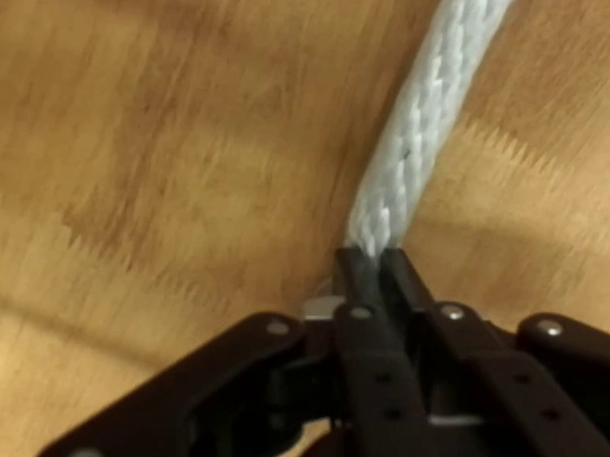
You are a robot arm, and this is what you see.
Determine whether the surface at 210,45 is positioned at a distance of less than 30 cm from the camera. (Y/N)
Y

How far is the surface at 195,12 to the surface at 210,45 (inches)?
0.4 in

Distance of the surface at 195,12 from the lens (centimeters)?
That's 16.1 cm.

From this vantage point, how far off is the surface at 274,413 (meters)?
I'd estimate 0.122 m.

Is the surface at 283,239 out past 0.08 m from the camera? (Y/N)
Y

